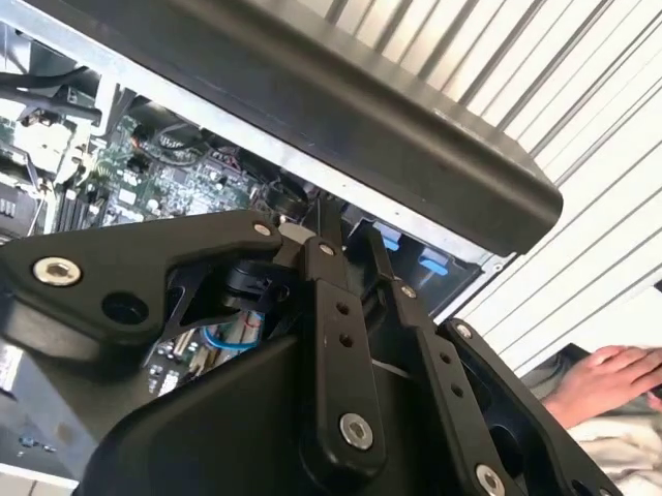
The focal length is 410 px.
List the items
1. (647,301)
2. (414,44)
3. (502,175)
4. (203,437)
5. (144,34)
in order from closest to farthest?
(203,437) < (144,34) < (502,175) < (414,44) < (647,301)

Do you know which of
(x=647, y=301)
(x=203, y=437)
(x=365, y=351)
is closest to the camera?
(x=203, y=437)

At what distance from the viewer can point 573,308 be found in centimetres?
44.8

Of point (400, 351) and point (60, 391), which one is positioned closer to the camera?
point (60, 391)

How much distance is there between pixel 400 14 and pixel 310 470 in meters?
0.292

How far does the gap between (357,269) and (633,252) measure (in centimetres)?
38.1

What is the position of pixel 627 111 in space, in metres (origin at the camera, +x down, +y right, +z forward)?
(-0.105, 0.230, 0.312)

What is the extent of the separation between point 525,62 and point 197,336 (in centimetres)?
41.3

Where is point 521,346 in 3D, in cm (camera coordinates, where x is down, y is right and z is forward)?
(12.1, 23.1, 48.9)

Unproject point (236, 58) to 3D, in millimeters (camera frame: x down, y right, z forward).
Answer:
(-70, -35, 151)

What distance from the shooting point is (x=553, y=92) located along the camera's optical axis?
30.7cm

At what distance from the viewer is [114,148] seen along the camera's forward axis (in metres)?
0.338

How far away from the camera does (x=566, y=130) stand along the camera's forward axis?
0.325 meters

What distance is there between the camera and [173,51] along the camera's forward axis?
0.150 m

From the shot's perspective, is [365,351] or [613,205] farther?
[613,205]

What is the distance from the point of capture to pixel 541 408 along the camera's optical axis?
3.87 inches

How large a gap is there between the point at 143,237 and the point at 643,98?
0.370 m

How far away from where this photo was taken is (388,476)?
6.9 centimetres

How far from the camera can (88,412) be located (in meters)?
0.062

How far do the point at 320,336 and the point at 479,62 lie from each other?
285 mm

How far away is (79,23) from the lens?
0.482 ft

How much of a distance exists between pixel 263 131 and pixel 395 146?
0.055 m

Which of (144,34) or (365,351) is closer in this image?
(365,351)
